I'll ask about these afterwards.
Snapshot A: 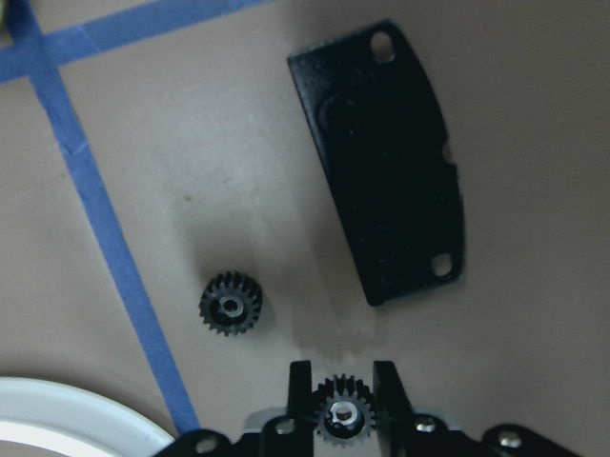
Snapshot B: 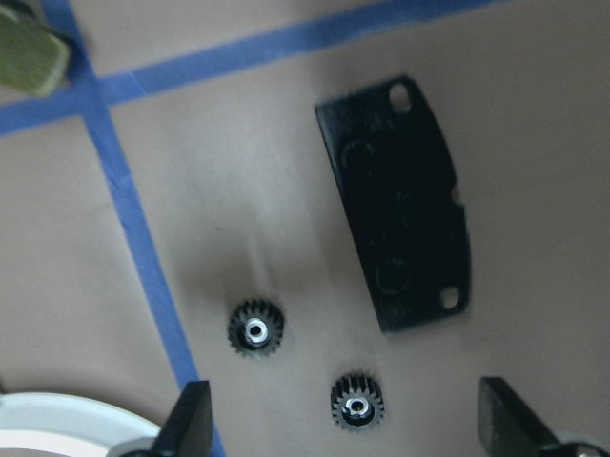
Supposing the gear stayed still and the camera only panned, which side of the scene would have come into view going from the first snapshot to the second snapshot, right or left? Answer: Left.
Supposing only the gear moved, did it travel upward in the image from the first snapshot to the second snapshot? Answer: No.
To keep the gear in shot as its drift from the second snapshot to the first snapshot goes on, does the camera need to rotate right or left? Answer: Left.
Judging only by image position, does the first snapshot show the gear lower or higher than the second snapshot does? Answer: Higher.
